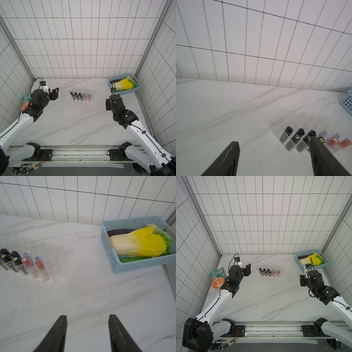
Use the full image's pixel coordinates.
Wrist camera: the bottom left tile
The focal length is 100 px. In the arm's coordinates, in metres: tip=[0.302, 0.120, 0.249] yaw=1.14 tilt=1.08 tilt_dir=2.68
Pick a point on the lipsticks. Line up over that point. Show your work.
Lipsticks: at (16, 261)
Spot straight below the gripper: (82, 332)
Error right in the image ~ -0.217 m
Error up in the image ~ 0.168 m
Image right, in the arm's axes = (cos(yaw), sin(yaw)) = (cos(1.14), sin(1.14)) = (0.418, 0.909)
Image up, in the arm's axes = (-sin(yaw), cos(yaw)) = (-0.909, 0.418)
Move = error right * image right + error up * image up = -0.217 * (0.418, 0.909) + 0.168 * (-0.909, 0.418) = (-0.243, -0.127) m
Goal = tip + move = (0.302, 0.120) + (-0.243, -0.127) = (0.059, -0.007) m
Length of the move = sqrt((-0.243)**2 + (-0.127)**2) = 0.274 m
Lined up before the move (within 0.02 m)? 0.274 >= 0.02, so no
